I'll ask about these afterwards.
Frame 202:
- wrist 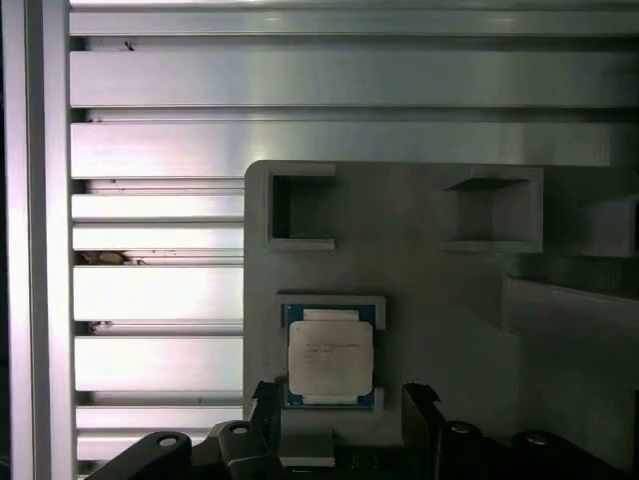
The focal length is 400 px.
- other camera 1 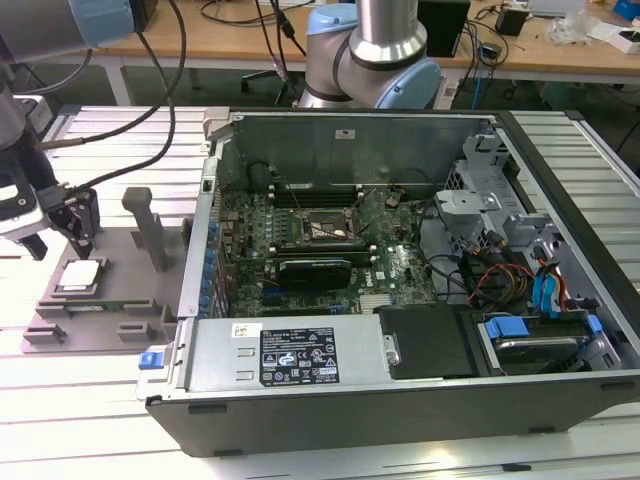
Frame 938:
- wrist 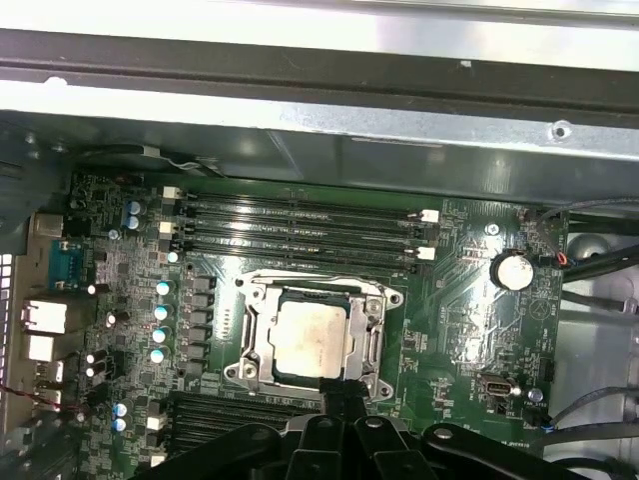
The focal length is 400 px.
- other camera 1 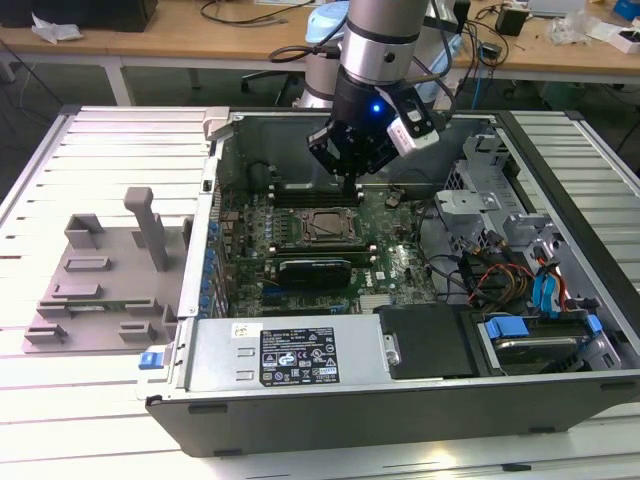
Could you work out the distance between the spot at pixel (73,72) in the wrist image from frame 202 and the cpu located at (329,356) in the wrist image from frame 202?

around 208mm

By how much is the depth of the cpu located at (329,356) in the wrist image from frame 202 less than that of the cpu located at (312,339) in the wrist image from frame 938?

35mm

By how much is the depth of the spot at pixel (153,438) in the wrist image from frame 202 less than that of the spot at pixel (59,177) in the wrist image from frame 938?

105mm

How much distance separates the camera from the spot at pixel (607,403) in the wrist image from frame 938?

around 244mm

